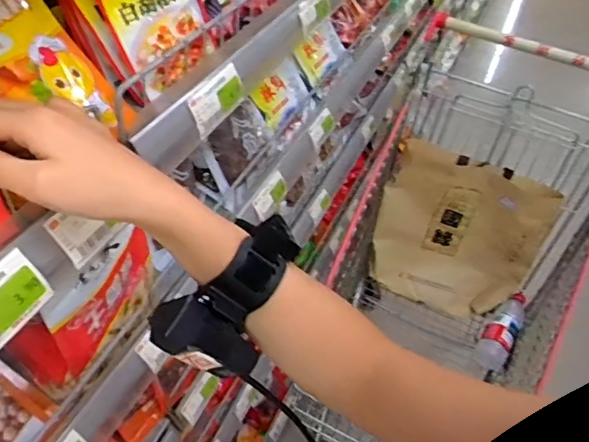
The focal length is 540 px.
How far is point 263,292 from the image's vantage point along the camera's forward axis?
34.7 cm

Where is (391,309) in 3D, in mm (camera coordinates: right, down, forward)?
(232, 211, 1291)

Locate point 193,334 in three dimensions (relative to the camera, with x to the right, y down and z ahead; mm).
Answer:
(-61, 69, 328)

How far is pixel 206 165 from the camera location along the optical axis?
67.2 centimetres

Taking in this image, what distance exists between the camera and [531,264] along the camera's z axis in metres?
1.232

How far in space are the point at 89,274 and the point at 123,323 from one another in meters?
0.088

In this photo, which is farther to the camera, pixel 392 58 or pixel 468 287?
pixel 392 58

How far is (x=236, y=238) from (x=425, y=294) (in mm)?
1032

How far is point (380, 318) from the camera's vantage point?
128.2cm

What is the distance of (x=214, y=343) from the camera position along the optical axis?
33.6 cm

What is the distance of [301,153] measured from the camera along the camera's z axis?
3.219ft

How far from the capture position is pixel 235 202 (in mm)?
686

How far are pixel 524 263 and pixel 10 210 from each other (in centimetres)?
115.1

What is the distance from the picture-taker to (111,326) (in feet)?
1.655

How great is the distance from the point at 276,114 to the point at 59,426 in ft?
1.627

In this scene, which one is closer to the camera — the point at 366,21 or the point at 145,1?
the point at 145,1

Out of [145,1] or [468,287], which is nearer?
[145,1]

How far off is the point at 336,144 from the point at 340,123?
0.097 meters

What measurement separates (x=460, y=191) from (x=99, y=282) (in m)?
0.922

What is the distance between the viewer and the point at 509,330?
1167 mm

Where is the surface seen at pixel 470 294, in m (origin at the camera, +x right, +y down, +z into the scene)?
(0.420, 0.175, 1.292)

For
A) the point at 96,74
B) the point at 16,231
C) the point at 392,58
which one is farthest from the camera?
the point at 392,58

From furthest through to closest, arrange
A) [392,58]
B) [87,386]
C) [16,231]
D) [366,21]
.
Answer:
1. [392,58]
2. [366,21]
3. [87,386]
4. [16,231]
